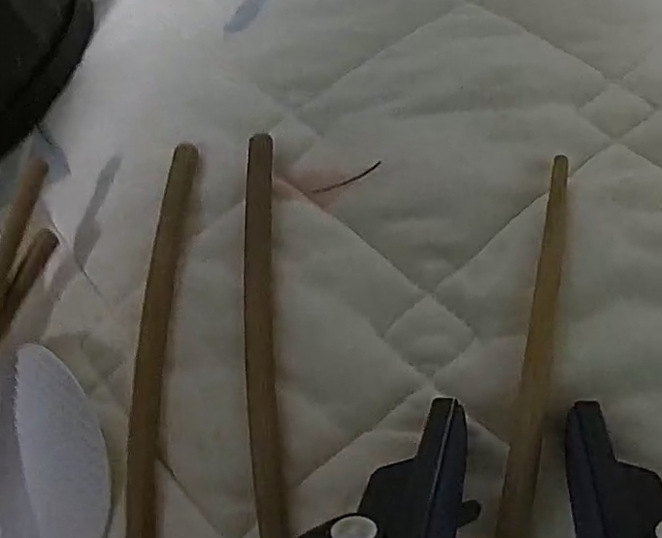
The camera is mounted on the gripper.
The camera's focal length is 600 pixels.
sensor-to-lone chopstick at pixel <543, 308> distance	4.9 inches
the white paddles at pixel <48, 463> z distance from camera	6.1 inches
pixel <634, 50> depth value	5.7 inches
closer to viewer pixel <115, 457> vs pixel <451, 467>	pixel <451, 467>
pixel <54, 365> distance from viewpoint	6.3 inches
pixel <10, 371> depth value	6.8 inches
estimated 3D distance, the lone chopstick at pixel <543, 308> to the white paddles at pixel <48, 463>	5.7 inches
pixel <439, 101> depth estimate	6.3 inches
